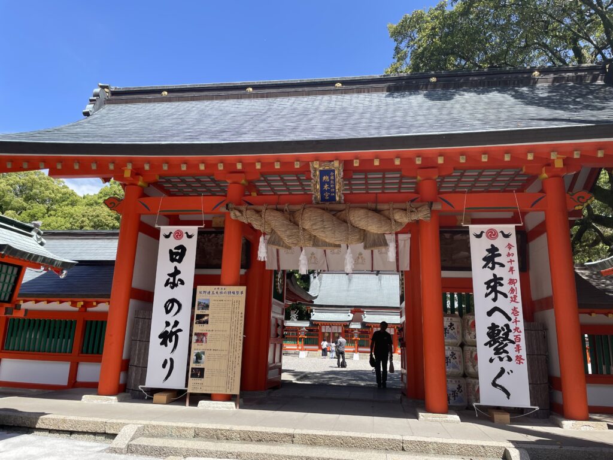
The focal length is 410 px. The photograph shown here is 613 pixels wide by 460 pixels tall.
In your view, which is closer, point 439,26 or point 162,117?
point 162,117

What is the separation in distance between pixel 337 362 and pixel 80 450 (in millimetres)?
15683

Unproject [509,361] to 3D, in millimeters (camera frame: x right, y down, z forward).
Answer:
(2971, 1926, 6023)

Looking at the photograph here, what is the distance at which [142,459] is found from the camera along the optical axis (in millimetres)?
4465

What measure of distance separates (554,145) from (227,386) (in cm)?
580

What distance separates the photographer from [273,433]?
15.5 ft

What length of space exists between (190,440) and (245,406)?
6.01ft

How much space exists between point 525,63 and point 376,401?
12705 millimetres

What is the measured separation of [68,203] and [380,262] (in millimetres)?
33036

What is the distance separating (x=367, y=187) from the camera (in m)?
8.59

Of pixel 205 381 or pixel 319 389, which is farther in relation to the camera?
pixel 319 389

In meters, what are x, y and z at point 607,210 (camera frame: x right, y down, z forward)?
(10.46, -0.68, 14.26)

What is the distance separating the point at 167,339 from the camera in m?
6.73

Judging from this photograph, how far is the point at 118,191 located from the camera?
110ft

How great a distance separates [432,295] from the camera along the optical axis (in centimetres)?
611

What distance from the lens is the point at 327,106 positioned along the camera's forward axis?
29.7 ft

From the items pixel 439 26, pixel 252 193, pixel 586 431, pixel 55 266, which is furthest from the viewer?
pixel 439 26

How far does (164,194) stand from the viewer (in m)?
8.73

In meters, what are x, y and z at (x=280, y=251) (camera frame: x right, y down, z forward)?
(-0.55, 0.45, 8.72)

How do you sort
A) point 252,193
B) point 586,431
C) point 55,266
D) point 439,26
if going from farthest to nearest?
point 439,26 → point 252,193 → point 55,266 → point 586,431

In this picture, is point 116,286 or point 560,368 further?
point 116,286

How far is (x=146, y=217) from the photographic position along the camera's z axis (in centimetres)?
802

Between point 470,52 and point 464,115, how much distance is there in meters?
7.74
